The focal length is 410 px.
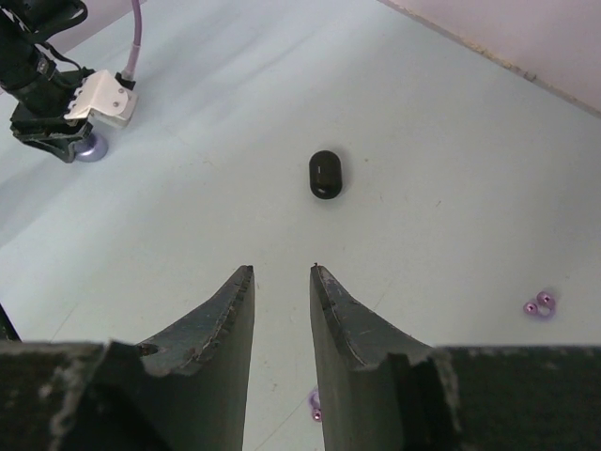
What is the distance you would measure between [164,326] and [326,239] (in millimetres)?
209

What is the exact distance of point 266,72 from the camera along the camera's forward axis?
0.610 meters

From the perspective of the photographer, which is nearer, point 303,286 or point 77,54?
point 303,286

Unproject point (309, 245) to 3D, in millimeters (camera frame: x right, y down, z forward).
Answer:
(10, 24, 476)

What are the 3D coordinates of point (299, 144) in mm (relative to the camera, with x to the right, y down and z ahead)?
(-3, -109, 544)

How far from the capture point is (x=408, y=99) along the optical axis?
56.5 cm

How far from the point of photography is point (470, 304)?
0.433 m

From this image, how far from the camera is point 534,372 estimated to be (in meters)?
0.033

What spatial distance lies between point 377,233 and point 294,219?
0.101 meters

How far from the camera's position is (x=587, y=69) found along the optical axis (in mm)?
526

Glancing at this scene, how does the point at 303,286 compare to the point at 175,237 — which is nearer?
the point at 303,286

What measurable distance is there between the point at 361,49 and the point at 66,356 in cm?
65.6

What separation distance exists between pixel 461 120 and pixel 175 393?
56.7 centimetres

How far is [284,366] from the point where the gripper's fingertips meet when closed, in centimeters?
29.8

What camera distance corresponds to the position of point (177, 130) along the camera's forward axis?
1.878 feet

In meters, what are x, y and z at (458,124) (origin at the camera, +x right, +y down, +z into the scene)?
(0.208, -0.133, 0.540)

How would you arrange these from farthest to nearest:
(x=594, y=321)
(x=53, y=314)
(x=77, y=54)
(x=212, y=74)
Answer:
(x=77, y=54)
(x=212, y=74)
(x=53, y=314)
(x=594, y=321)

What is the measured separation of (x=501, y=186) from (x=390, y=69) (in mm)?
235

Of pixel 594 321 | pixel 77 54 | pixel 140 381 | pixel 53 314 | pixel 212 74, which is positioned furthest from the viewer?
pixel 77 54

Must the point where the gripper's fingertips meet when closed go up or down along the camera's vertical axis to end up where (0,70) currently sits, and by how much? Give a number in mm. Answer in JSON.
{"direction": "up", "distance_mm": 174}

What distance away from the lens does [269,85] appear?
596 mm

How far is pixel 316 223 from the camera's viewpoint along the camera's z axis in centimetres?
48.9

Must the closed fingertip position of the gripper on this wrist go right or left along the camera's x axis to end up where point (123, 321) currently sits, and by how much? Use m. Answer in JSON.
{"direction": "left", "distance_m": 0.195}

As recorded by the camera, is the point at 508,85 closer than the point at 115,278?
No

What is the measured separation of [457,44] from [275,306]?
0.472 metres

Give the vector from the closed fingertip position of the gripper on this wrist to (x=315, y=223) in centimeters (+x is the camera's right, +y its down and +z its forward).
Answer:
(2.4, -2.1, 33.9)

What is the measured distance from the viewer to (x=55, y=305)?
0.465 metres
